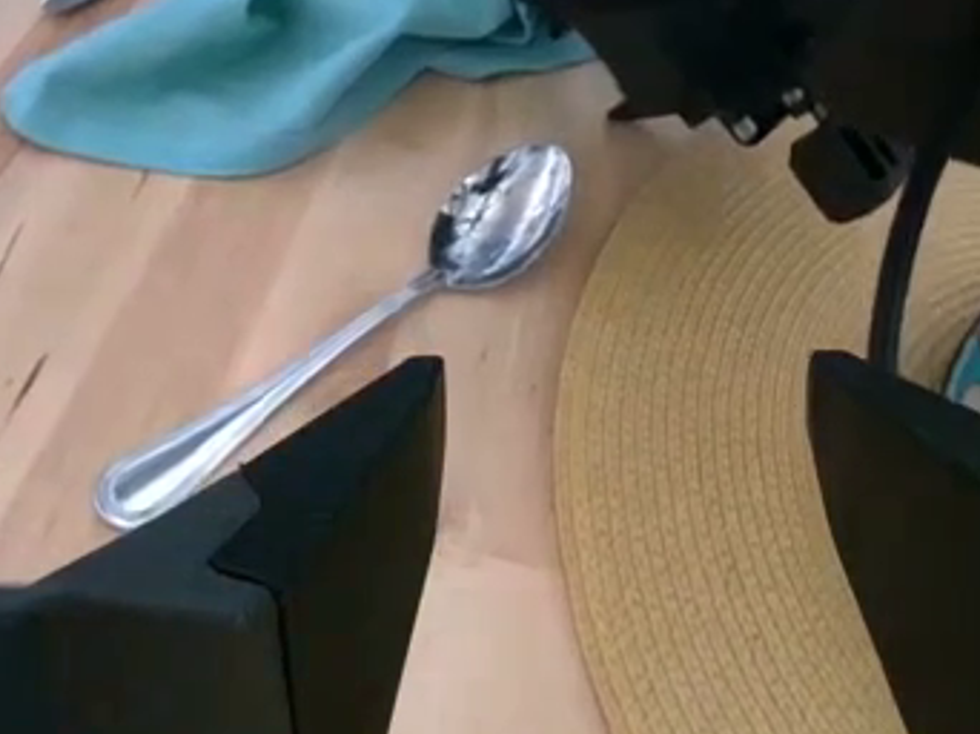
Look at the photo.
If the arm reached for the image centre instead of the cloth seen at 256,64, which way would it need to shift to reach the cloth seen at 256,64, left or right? left
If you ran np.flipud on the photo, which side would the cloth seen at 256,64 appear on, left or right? left
